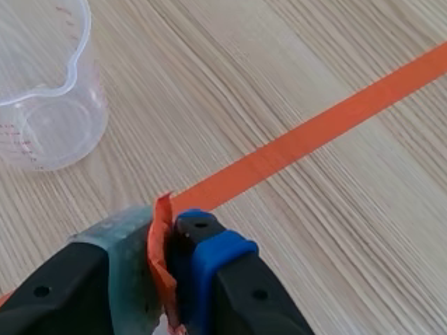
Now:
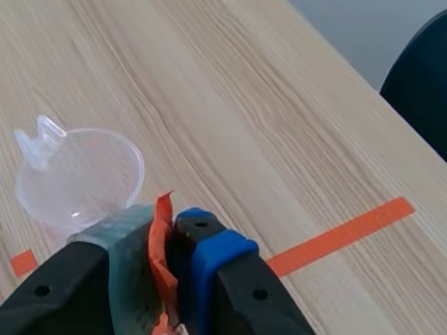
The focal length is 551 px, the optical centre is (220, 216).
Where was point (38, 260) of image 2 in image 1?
out of view
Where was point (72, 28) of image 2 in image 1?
out of view
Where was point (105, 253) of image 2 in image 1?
on the gripper
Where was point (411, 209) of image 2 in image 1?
out of view
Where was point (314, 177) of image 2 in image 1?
[334, 23]
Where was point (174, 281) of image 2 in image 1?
on the gripper
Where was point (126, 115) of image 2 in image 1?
out of view
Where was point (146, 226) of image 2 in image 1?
on the gripper
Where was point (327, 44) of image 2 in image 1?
out of view
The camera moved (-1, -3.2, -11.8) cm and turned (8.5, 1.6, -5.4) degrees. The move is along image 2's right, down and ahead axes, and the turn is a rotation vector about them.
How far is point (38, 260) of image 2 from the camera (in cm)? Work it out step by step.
Match in image 1: out of view, so can't triangulate
Estimated depth ≈ 46.4 cm
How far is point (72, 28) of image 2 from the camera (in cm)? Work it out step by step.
Match in image 1: out of view, so can't triangulate
Estimated depth ≈ 63.0 cm
